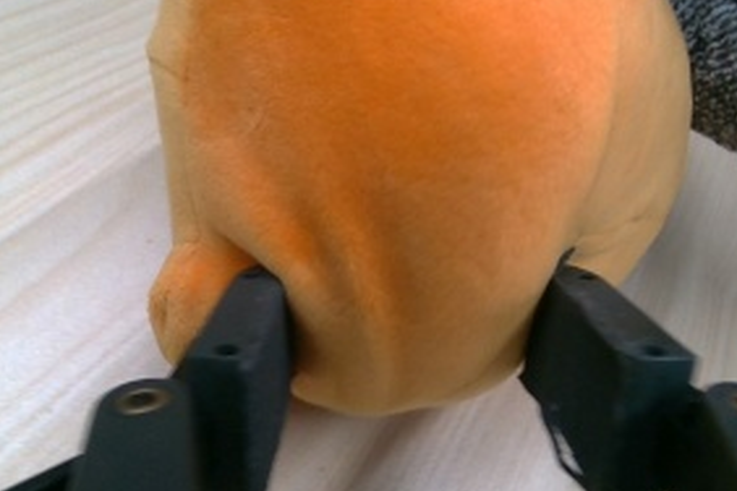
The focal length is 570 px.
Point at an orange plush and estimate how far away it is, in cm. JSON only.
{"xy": [427, 113], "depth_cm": 7.5}
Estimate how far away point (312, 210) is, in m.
0.08
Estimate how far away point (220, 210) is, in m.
0.09
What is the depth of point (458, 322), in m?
0.09
